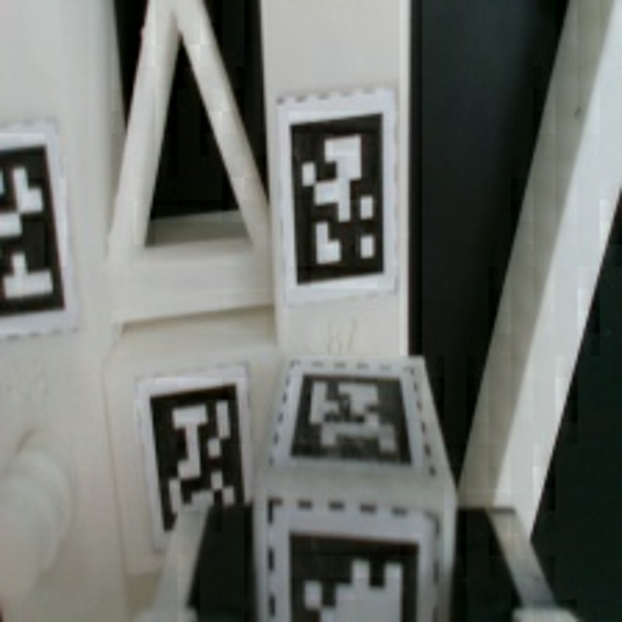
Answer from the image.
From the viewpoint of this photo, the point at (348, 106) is 9 cm away.
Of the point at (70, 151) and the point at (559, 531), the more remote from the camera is the point at (559, 531).
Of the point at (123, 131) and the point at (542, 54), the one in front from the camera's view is the point at (123, 131).
